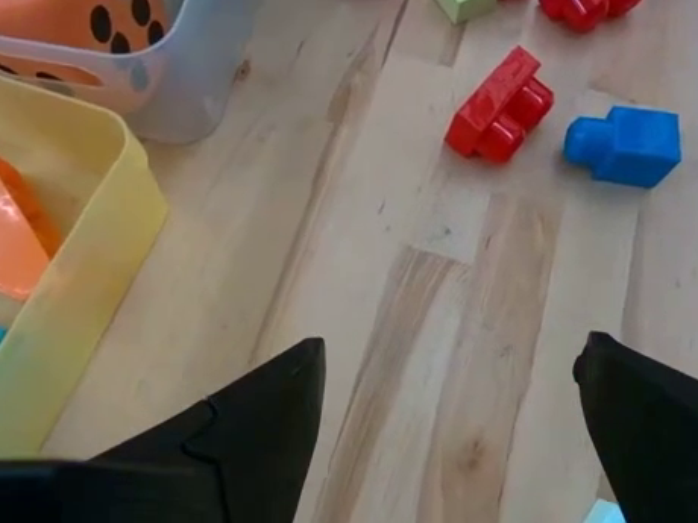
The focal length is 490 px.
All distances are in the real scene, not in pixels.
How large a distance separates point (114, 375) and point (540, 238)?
0.787 feet

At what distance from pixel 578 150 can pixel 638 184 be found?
1.76 inches

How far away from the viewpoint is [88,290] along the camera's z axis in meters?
0.245

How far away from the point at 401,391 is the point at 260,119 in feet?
0.605

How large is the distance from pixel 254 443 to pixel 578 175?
273mm

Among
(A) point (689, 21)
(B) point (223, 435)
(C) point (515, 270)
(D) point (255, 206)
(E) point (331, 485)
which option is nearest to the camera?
(B) point (223, 435)

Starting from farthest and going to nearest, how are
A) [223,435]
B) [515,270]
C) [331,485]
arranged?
[515,270], [331,485], [223,435]

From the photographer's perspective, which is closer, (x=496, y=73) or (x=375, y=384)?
(x=375, y=384)

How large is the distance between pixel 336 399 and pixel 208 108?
179mm

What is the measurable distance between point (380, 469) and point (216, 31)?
0.817 feet

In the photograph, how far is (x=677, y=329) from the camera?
249 mm

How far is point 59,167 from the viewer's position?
0.999 feet

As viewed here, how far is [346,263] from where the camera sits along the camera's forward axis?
0.902 feet

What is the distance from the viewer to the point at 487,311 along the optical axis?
0.854ft

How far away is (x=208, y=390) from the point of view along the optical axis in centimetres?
25.7

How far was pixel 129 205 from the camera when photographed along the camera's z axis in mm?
250

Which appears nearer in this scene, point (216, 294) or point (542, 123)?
point (216, 294)

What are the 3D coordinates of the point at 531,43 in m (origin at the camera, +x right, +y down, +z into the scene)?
(0.123, -0.147, 0.320)

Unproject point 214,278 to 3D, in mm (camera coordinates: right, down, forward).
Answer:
(-72, 9, 277)

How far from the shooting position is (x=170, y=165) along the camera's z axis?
303mm

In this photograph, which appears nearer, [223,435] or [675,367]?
[223,435]

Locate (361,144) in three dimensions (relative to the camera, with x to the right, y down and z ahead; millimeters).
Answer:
(9, -71, 300)

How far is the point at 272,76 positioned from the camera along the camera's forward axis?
1.053 ft
